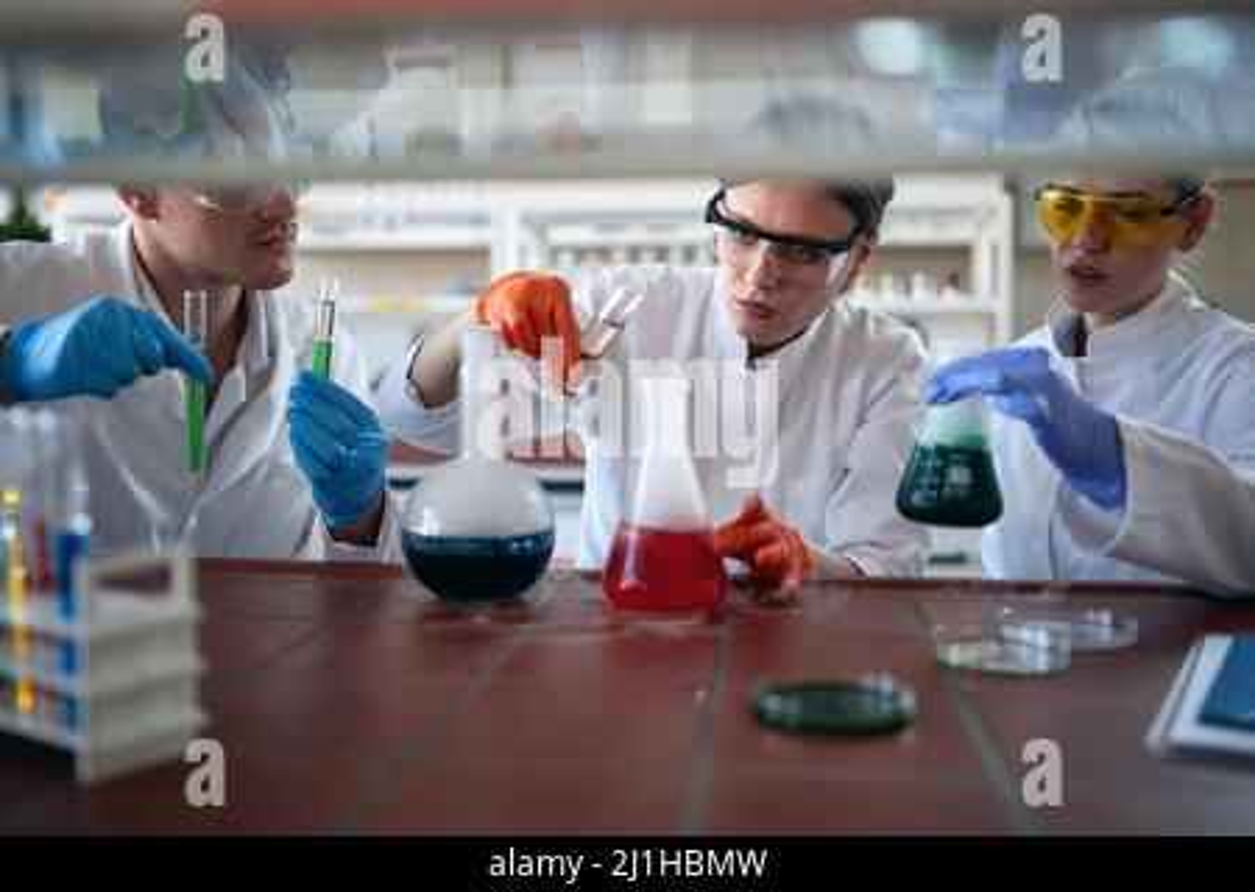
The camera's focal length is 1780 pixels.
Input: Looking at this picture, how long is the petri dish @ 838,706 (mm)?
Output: Approximately 90 mm.
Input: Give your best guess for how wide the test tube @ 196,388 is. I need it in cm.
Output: Something like 1.3 cm.
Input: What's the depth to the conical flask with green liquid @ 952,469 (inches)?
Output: Close to 48.3 in.
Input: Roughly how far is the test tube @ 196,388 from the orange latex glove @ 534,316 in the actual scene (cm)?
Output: Just about 26.6 cm.
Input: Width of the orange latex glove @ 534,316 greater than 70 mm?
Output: Yes
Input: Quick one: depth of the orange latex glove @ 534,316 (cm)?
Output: I'd say 137.8 cm.
